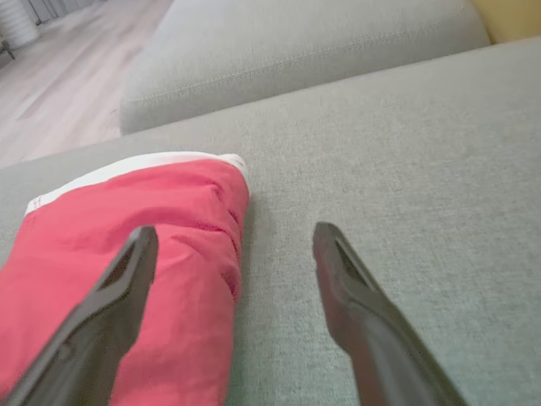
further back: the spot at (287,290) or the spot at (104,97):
spot at (104,97)
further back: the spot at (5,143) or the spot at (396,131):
spot at (5,143)
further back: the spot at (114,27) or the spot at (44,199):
spot at (114,27)
